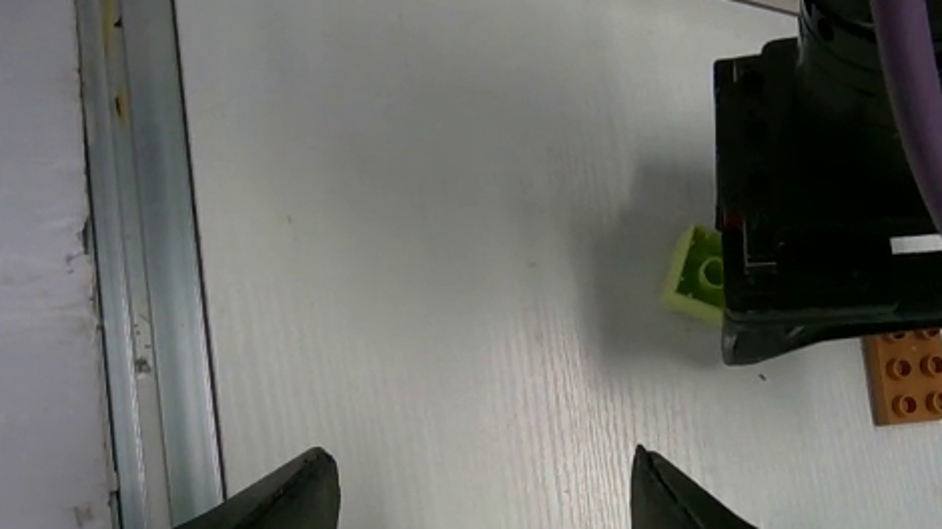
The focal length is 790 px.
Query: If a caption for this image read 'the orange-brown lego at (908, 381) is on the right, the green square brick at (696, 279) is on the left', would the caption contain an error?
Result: no
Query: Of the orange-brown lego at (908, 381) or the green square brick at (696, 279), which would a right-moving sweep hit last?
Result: the orange-brown lego
